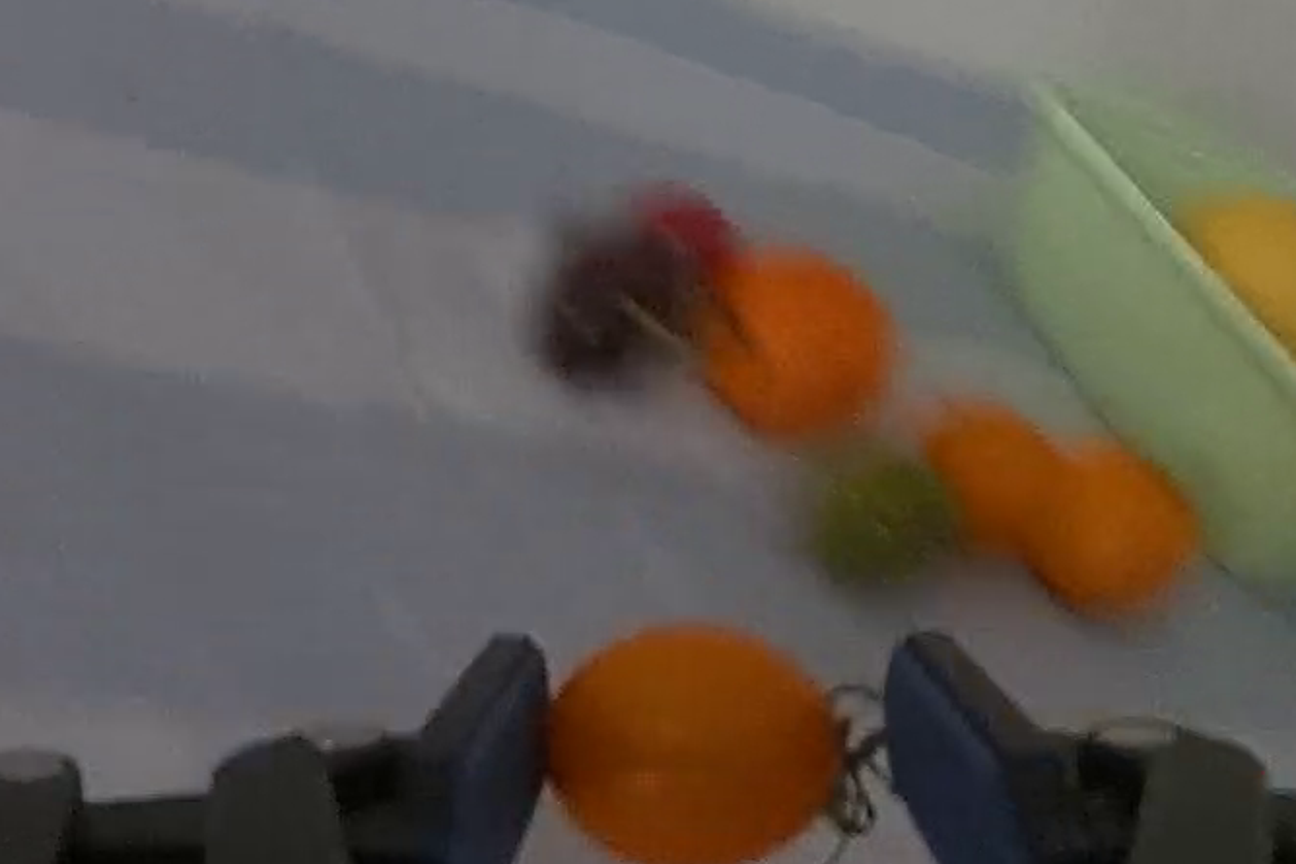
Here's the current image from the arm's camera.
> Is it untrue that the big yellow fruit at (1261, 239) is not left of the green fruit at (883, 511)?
No.
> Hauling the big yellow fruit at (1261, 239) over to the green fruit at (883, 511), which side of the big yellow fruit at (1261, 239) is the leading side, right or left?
Left.
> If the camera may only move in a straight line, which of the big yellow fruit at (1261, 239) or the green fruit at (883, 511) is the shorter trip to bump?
The green fruit.
